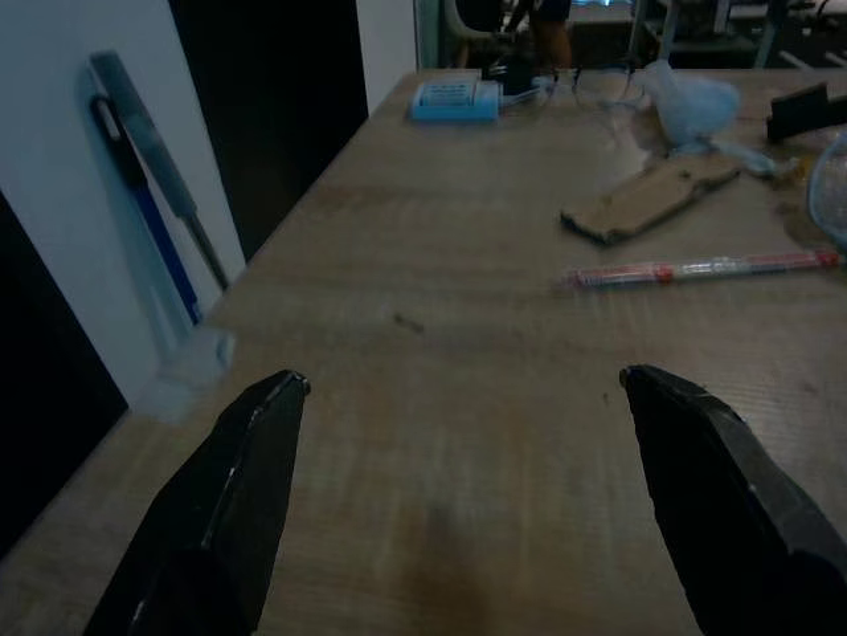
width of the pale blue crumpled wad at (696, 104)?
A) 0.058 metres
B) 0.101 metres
A
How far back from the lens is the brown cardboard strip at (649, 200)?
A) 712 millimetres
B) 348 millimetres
B
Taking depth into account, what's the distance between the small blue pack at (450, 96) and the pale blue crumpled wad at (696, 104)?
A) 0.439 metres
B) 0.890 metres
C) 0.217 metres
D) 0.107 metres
C
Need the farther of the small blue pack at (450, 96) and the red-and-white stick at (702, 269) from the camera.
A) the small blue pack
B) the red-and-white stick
A
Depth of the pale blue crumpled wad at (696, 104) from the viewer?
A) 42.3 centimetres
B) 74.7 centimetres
A
